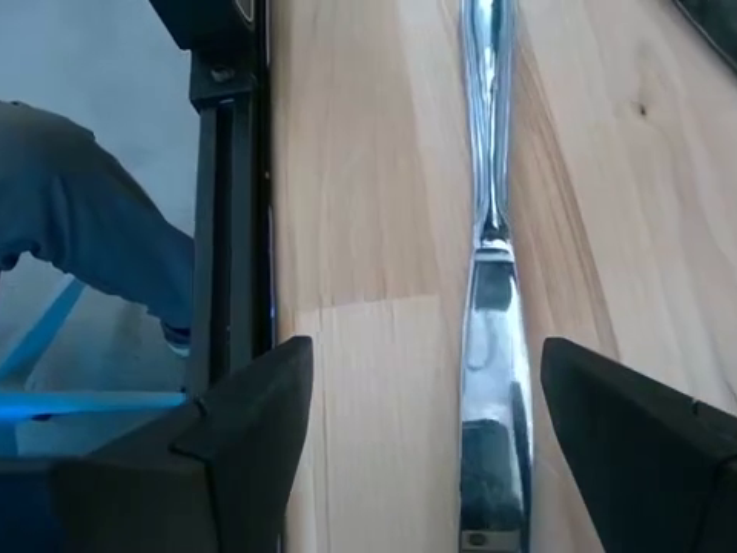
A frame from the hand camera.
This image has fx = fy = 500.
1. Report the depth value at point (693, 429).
6.5cm or so.
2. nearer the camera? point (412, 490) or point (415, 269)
Pretty sure it's point (412, 490).
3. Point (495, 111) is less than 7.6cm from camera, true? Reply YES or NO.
NO
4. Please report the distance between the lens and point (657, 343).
That's 13.6cm.
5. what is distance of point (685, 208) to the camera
It's about 14.8cm away.
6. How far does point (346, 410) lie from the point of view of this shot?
Approximately 14.3cm.
